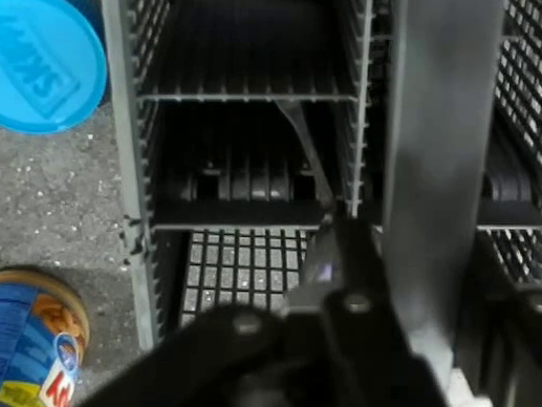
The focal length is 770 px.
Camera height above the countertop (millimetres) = 338
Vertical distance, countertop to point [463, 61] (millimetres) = 218
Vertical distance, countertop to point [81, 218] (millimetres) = 0
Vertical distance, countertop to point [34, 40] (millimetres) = 20
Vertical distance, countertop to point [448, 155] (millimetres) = 219
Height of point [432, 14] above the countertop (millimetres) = 217
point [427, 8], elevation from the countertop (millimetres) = 217
